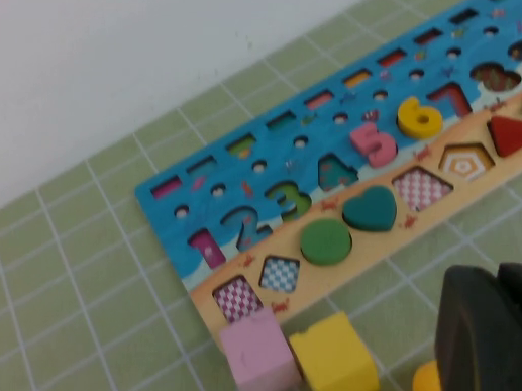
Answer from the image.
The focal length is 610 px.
Question: From the viewpoint of someone looking back toward the camera, is the board at (x=348, y=159) on their right or left?
A: left B: right
Answer: A

Question: If the pink block at (x=256, y=350) tows the yellow cube at (x=335, y=361) behind it, which way is the pair heading in the image, right or left?
A: left B: right
Answer: A

